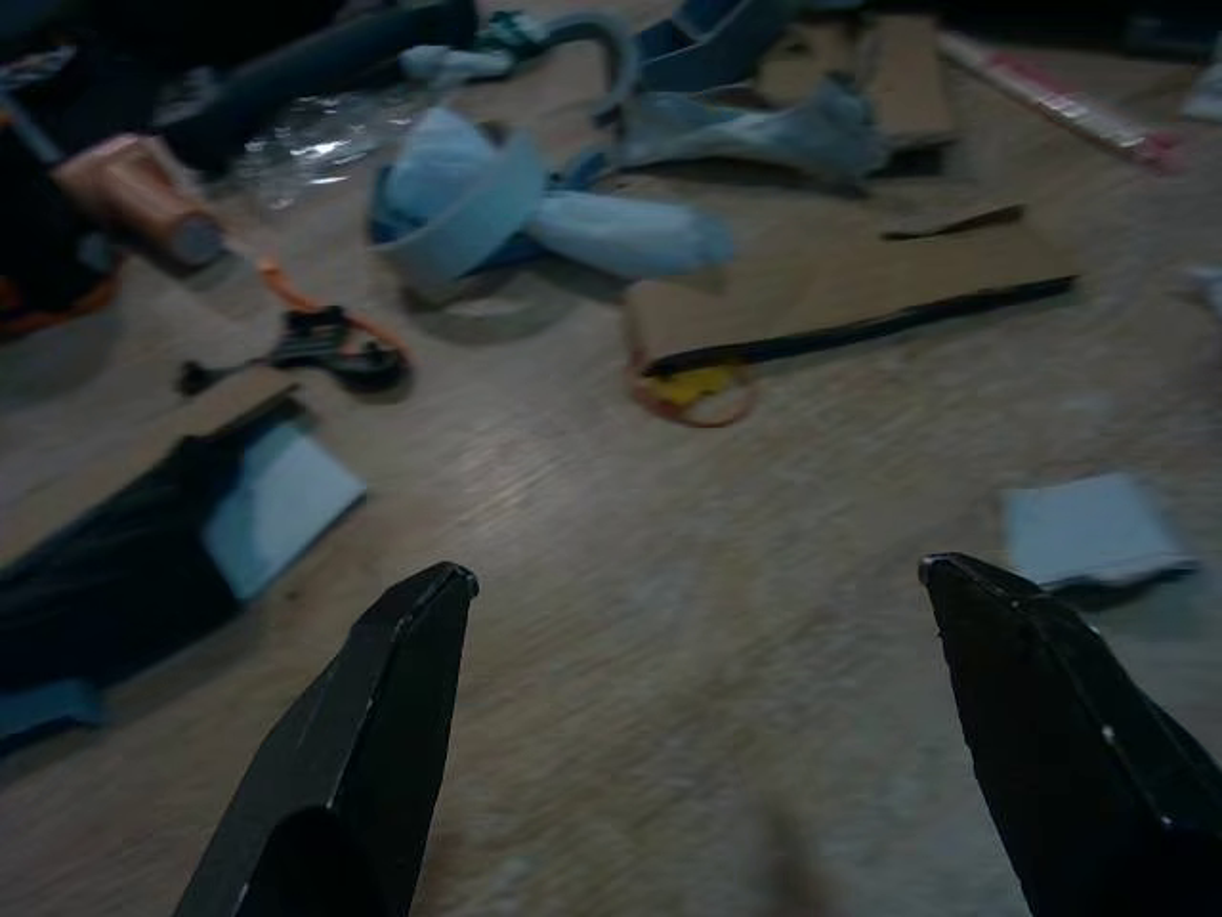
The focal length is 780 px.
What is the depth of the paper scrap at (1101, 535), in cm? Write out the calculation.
Physical size: about 4.2 cm
Edge pixels: (1007, 552), (1171, 524)
Size in pixels = sqrt((1171 - 1007)^2 + (552 - 524)^2) = 166 px
Depth = focal length * physical size / size in pixels = 780 * 4.2 / 166 = 19.7 cm
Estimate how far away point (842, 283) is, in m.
0.27
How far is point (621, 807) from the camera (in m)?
0.19
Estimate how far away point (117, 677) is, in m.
0.24
